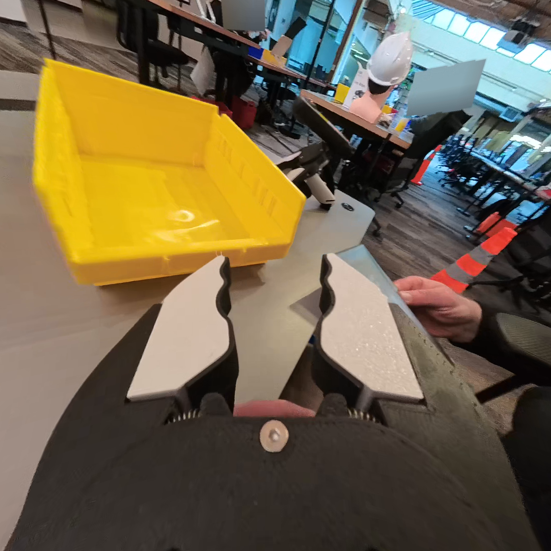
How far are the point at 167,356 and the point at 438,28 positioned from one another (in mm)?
7926

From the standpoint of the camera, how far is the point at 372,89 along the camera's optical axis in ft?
4.320

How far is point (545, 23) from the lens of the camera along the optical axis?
4.168 m

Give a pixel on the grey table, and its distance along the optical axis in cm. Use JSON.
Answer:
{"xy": [44, 313], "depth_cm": 18.4}

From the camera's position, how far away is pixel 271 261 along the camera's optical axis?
1.053 feet

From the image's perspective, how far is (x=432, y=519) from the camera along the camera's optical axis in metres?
0.039

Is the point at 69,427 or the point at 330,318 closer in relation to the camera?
the point at 69,427

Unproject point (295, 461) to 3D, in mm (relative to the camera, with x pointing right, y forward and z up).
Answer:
(4, 45, -36)

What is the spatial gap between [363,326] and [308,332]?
0.182 m

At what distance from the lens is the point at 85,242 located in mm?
211

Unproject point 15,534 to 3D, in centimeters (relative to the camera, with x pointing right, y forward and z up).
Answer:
(-4.6, 4.1, -4.6)

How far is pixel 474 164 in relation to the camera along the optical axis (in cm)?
466.5

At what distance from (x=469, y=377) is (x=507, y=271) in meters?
2.241

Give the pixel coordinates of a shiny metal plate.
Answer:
(384,286)

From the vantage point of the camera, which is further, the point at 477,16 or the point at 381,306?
the point at 477,16

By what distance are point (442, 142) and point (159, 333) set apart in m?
2.381

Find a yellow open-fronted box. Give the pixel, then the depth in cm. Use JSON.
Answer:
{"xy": [155, 184], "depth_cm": 35.1}

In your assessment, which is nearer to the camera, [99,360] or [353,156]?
[99,360]

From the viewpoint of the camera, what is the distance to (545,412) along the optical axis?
20.8cm

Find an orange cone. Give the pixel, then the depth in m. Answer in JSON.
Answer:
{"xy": [477, 259], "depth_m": 1.063}

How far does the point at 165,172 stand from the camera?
1.262 feet
